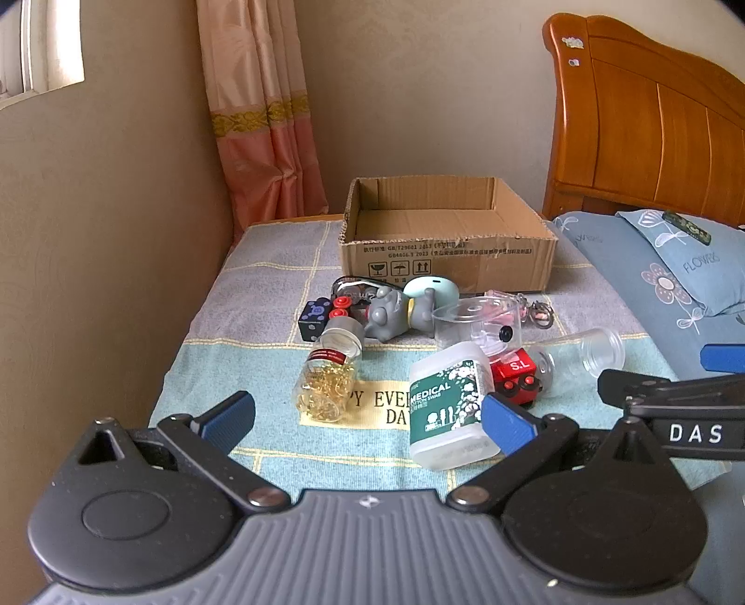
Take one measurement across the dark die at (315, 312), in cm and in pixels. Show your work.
True span ≈ 4.9 cm
Opposite edges: (305, 341), (321, 297)
Span in pixels = √((321 - 305)² + (341 - 297)²) = 47 px
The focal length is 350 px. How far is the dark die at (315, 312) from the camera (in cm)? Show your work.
Distance from the camera = focal length × true span / span in pixels = 350 × 4.9 / 47 = 36.5 cm
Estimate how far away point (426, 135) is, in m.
0.94
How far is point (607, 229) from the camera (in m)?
0.74
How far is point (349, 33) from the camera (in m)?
0.75
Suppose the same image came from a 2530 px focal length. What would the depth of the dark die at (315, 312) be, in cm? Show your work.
Distance from the camera = focal length × true span / span in pixels = 2530 × 4.9 / 47 = 263.8 cm
